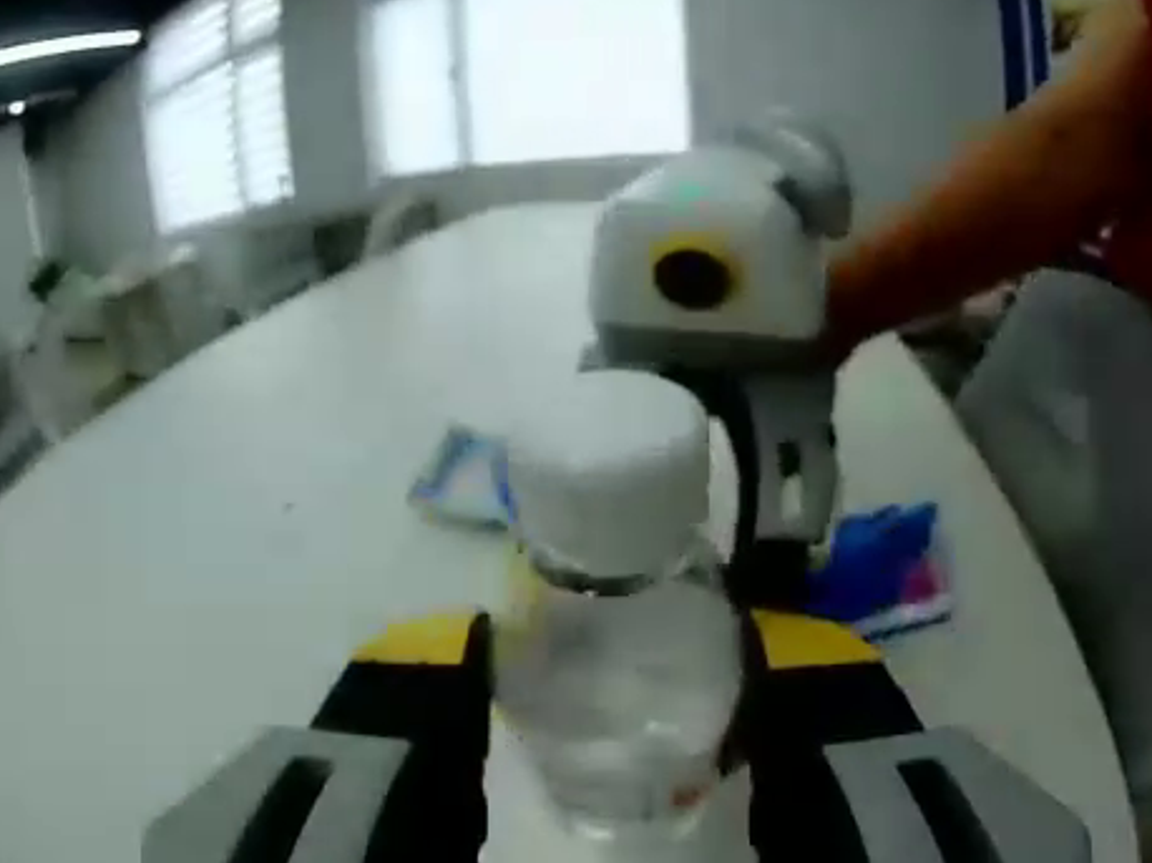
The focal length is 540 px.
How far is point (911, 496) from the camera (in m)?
0.37
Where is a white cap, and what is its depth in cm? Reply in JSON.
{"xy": [607, 459], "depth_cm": 7.7}
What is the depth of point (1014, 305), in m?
0.43
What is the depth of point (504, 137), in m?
2.46
